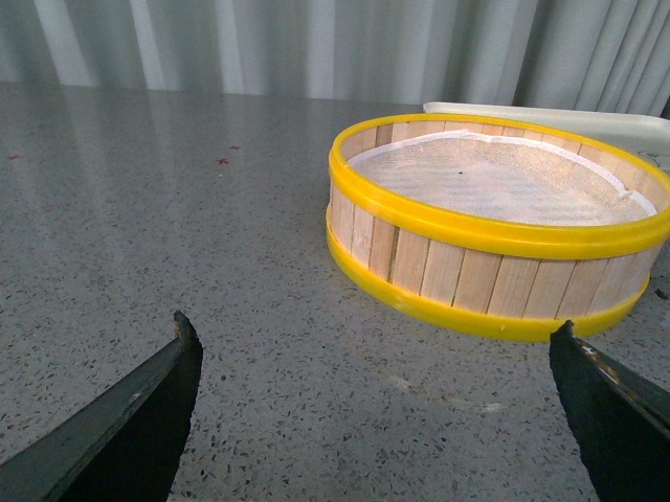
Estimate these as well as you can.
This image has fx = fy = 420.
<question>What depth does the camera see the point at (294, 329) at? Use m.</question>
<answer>Around 0.220 m.</answer>
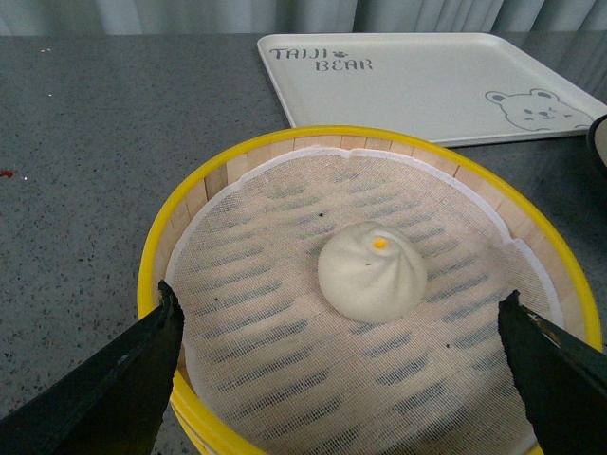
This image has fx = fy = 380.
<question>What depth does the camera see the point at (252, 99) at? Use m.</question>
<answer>Around 0.408 m.</answer>
